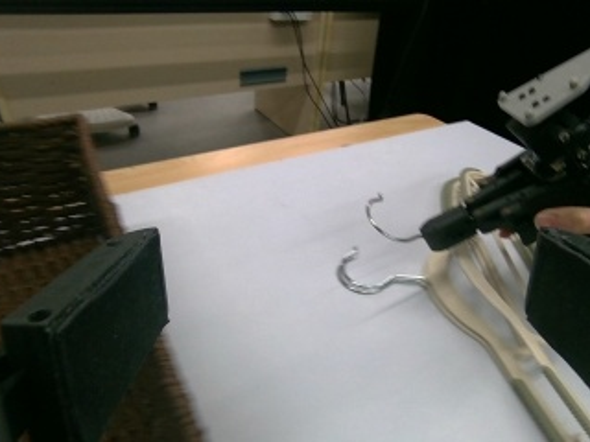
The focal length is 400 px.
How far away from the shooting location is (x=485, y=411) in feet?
0.889

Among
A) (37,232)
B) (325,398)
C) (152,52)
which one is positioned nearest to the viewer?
(325,398)

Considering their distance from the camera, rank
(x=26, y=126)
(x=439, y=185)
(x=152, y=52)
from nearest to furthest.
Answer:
1. (x=26, y=126)
2. (x=439, y=185)
3. (x=152, y=52)

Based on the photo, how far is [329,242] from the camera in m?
0.413

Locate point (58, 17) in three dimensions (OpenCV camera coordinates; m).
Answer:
(-0.693, -0.597, 1.180)

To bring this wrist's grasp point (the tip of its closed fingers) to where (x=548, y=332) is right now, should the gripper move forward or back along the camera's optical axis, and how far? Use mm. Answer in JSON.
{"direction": "back", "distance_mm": 26}

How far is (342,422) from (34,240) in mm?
306

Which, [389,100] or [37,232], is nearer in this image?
[37,232]

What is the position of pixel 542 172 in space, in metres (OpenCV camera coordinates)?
(0.182, -0.036, 0.287)

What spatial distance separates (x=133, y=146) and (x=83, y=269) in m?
1.910

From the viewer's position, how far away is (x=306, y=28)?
1.573m

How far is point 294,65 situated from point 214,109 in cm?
74.0

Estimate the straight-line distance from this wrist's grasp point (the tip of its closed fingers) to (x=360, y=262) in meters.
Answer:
0.283

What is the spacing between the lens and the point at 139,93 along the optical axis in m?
1.416

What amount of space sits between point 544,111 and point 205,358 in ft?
0.933

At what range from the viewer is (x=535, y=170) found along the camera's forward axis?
29.3 centimetres

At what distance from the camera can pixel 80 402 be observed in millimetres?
63

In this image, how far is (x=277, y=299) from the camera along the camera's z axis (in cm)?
34.4

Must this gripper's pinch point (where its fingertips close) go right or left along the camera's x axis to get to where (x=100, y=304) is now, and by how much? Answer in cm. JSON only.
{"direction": "left", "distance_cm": 4.6}

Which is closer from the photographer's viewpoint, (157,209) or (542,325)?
(542,325)

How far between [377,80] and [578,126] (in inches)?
55.25

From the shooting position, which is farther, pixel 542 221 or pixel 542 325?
pixel 542 221

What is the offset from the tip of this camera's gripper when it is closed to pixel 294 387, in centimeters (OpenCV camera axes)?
(-1.3, 10.8, 16.4)

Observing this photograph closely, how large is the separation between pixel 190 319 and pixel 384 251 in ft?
0.656

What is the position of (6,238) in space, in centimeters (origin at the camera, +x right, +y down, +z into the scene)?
(-25.0, 1.5, 35.0)

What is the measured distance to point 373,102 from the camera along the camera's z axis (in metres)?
1.618

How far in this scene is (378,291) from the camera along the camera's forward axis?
35.9cm
